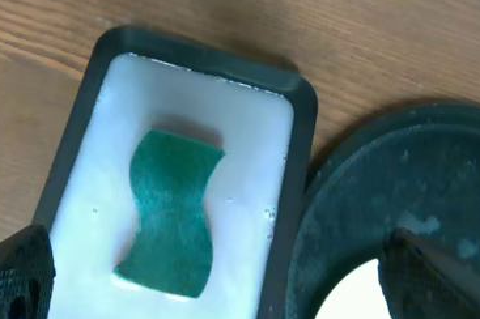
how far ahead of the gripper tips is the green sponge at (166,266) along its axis 150 mm
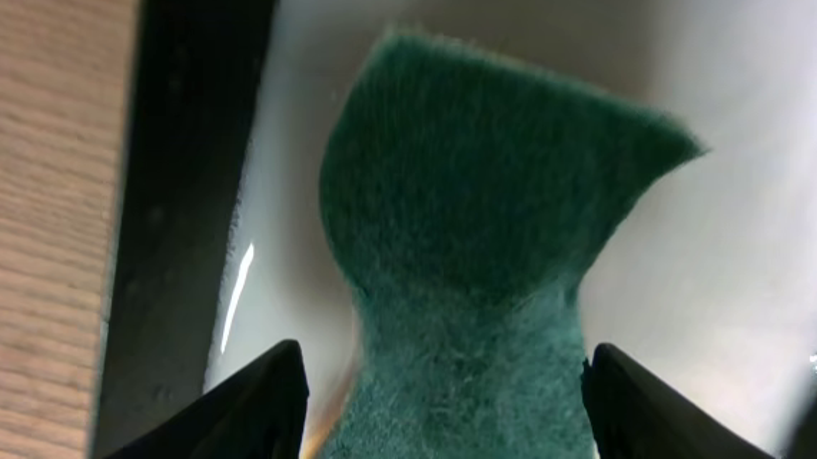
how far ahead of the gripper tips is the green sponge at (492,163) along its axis 11 mm
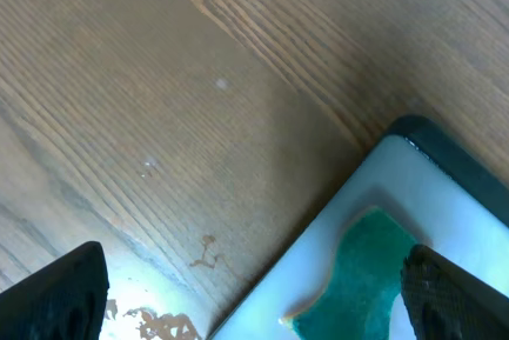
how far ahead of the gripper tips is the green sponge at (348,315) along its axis 116 mm
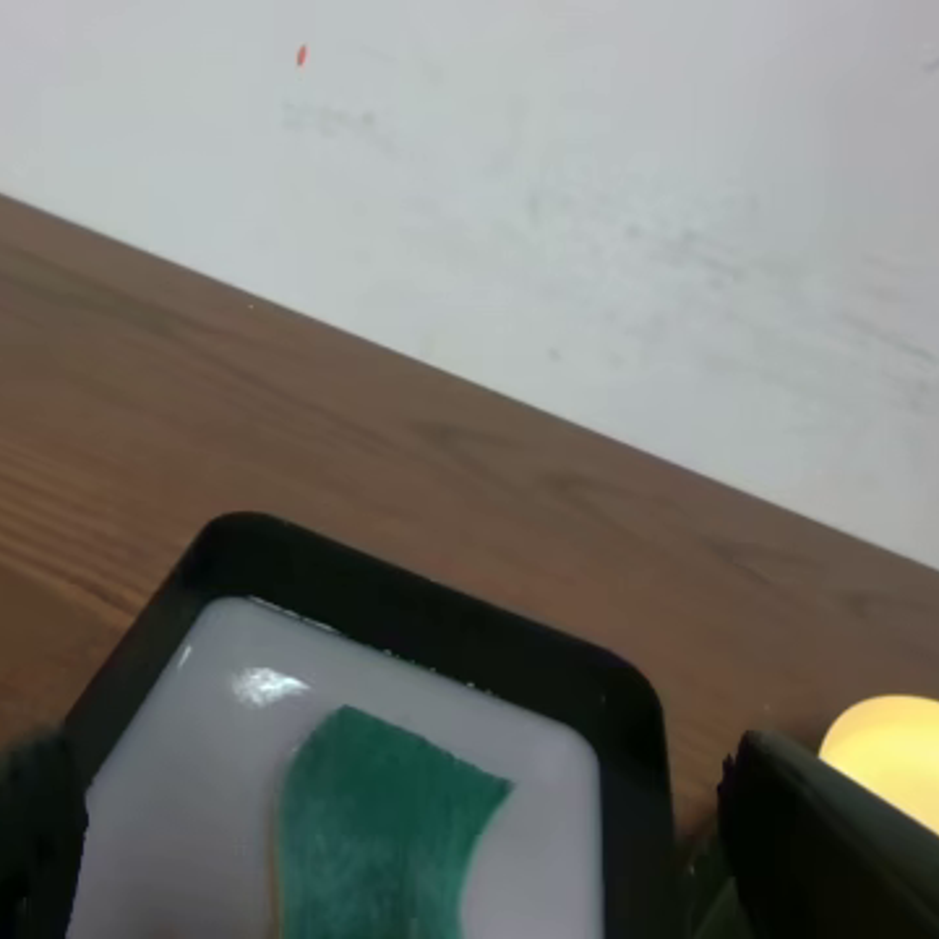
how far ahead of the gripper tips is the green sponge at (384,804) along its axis 113 mm
